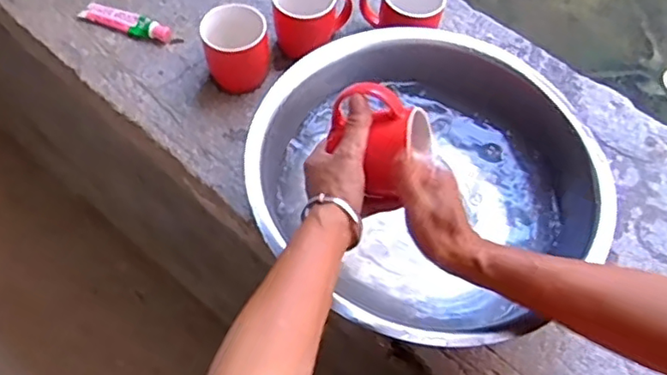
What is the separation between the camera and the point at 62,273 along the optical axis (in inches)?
56.86

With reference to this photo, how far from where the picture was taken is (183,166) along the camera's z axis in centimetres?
71.4

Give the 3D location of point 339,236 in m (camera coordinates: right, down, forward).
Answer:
(0.005, 0.039, 0.476)

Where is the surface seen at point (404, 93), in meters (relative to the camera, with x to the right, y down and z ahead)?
(0.085, -0.113, 0.721)

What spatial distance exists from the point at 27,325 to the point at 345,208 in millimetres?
1186

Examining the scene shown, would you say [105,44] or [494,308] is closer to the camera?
[494,308]

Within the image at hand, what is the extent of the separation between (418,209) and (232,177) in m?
0.285

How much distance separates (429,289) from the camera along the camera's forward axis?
615 mm

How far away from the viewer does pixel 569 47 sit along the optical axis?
2.096 metres

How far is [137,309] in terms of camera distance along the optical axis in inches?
54.96

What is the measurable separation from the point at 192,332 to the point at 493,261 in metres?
1.034

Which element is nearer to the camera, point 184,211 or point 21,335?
point 184,211

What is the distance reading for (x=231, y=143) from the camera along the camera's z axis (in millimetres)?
726

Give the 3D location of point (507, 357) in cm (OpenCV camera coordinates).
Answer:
(18.0, 17.7, 61.6)

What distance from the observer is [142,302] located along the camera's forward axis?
1.408 meters

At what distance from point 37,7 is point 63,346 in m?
0.835

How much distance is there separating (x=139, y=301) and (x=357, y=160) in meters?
1.070

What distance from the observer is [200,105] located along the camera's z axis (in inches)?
29.58

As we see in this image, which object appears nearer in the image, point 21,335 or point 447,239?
point 447,239

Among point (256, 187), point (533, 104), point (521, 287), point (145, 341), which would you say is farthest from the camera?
point (145, 341)

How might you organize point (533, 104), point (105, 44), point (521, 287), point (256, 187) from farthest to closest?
point (105, 44) > point (533, 104) > point (256, 187) > point (521, 287)

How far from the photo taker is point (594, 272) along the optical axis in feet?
1.539

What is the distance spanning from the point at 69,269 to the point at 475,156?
1.139 meters
